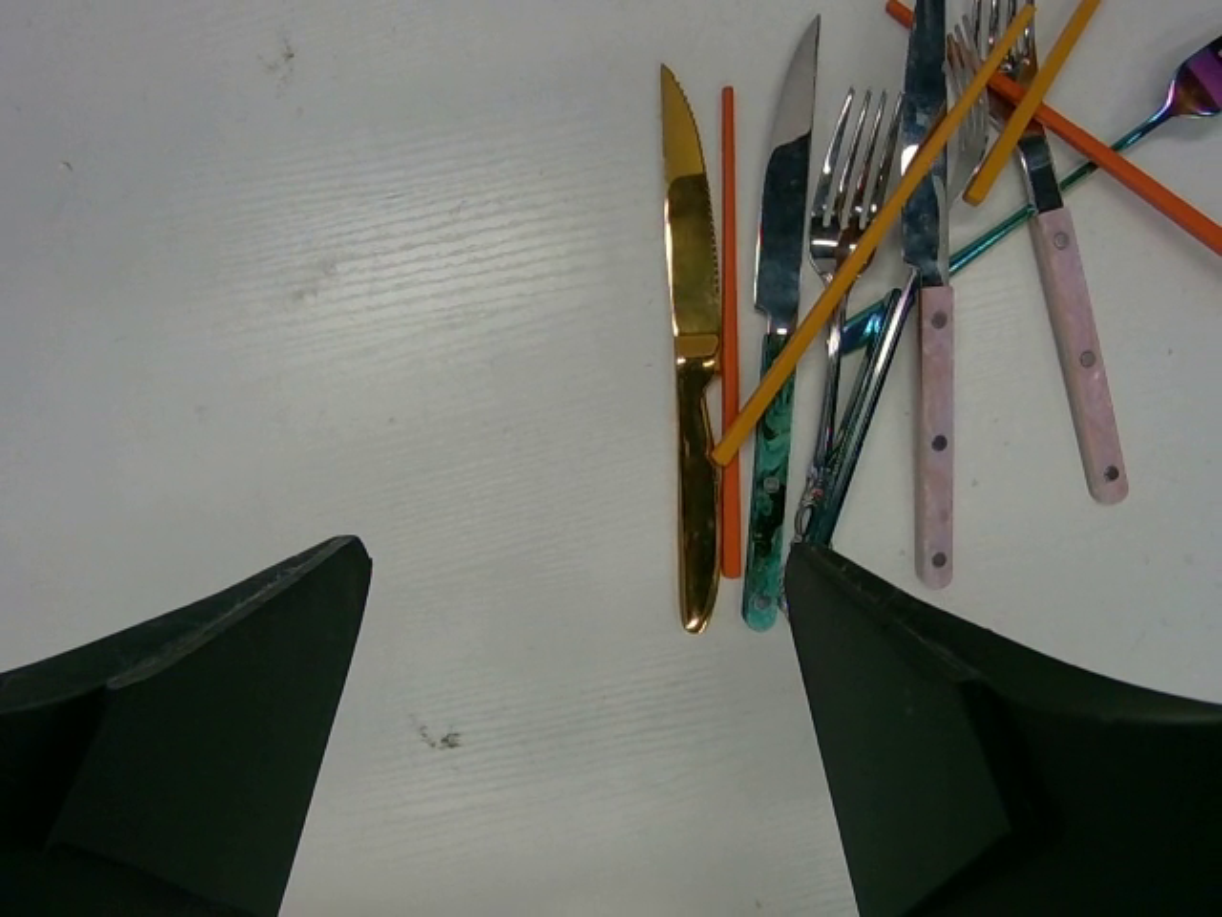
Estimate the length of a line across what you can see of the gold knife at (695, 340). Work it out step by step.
Real span: about 20.2 cm
Opposite edges: (685, 99), (707, 624)
Span in the image = sqrt((707 - 685)^2 + (624 - 99)^2) = 525 px
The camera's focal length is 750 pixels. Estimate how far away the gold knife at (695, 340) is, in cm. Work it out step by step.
Depth = focal length * real span / span in the image = 750 * 20.2 / 525 = 28.9 cm
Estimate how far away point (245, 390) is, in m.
0.289
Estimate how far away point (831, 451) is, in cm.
28.8
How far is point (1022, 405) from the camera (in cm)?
29.0
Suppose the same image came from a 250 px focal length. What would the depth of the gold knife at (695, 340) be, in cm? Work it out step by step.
Depth = focal length * real span / span in the image = 250 * 20.2 / 525 = 9.6 cm
